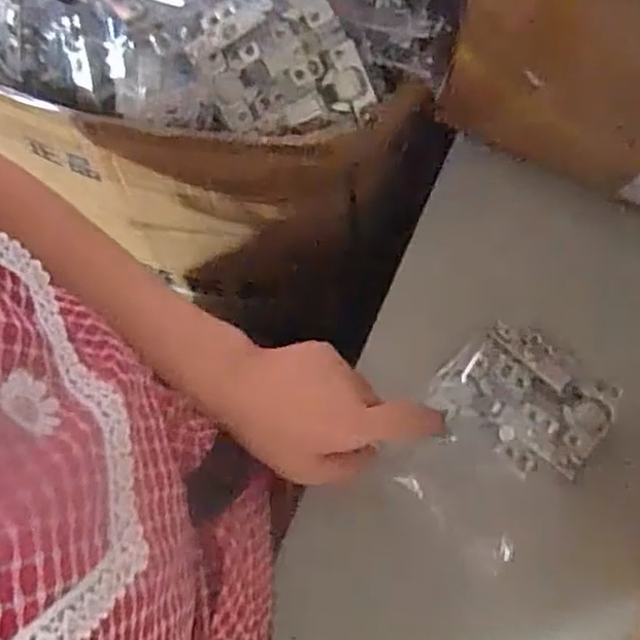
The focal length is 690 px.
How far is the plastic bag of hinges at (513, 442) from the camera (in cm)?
49.7
